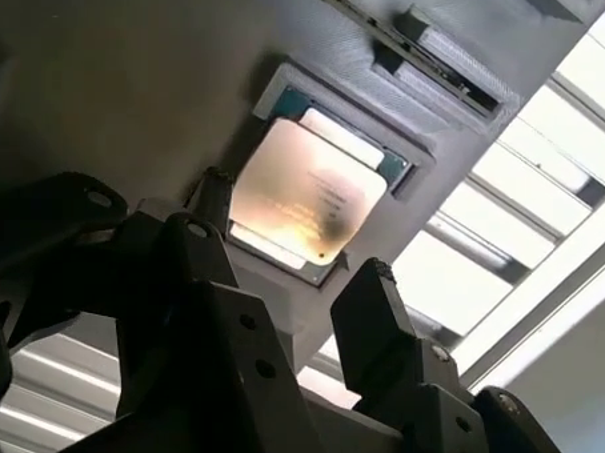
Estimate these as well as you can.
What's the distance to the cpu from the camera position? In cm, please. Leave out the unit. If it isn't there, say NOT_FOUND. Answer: 16.7
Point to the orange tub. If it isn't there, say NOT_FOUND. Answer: NOT_FOUND
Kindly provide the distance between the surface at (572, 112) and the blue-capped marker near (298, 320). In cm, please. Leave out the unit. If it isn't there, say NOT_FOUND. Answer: NOT_FOUND
